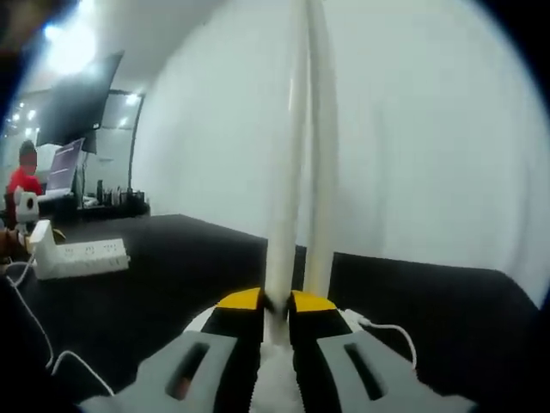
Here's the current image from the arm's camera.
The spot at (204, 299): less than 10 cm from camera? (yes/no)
no
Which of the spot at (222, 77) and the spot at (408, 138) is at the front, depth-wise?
The spot at (408, 138), it seems.
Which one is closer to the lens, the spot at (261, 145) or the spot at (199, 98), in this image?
The spot at (261, 145) is nearer.
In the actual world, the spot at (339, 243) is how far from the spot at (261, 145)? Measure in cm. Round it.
Looks like 33 cm.
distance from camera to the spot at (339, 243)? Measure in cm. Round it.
The camera is 38 cm from the spot at (339, 243).
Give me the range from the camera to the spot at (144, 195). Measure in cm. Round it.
131 cm from the camera.
